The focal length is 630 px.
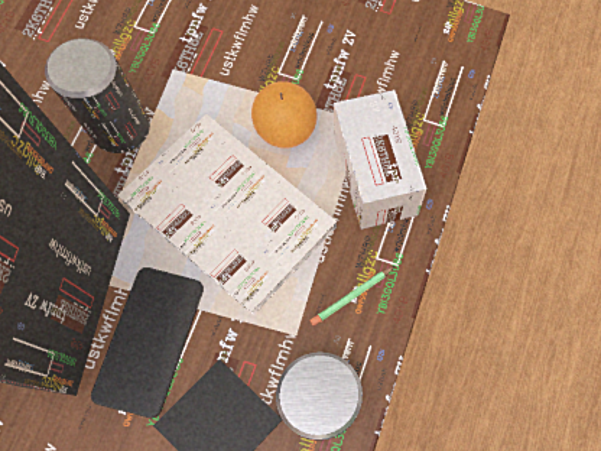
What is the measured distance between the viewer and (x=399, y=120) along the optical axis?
0.67 metres

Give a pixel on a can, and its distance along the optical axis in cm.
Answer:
(318, 396), 61.5 cm

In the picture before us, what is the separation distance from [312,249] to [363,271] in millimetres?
60

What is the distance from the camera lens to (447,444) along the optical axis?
141.4 centimetres

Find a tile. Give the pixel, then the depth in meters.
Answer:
(218, 424), 0.642 meters

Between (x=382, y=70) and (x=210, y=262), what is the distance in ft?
1.03

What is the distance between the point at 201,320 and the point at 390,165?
257 mm

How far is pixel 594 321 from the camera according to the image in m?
1.49

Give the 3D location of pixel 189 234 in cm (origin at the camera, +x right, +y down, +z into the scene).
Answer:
(-11.5, 1.1, 69.9)

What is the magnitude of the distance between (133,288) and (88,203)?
0.11 meters

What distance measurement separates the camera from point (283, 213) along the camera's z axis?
0.70 metres

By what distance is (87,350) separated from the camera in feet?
2.21

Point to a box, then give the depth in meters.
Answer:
(377, 159), 0.654 meters

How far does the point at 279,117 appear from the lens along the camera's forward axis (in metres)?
0.69

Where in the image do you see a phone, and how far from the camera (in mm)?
(148, 343), 671 mm

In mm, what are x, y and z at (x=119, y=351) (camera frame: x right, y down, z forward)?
(-182, 130, 669)

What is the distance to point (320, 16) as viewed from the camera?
812 mm

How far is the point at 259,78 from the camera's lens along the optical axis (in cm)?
78.5
